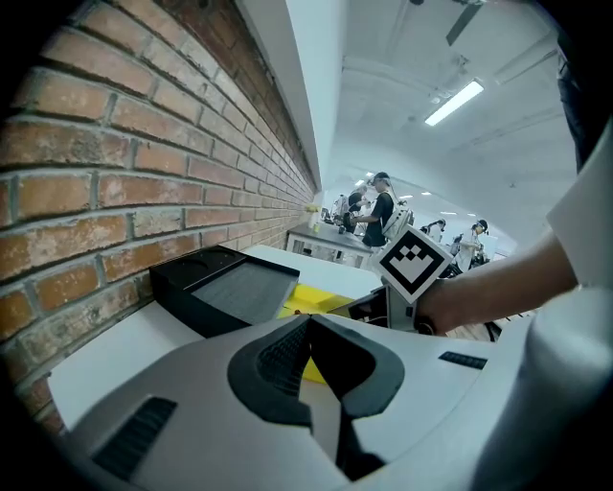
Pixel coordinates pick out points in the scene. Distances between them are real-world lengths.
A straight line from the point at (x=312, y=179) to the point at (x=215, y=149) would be 1.91m long.
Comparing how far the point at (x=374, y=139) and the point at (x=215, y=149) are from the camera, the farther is the point at (x=374, y=139).
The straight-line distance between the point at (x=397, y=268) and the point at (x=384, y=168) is 3.35m.
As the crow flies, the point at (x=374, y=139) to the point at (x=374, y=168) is 0.62m.
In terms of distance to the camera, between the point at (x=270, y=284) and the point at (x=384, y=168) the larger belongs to the point at (x=384, y=168).
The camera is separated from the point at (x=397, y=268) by 0.14m.
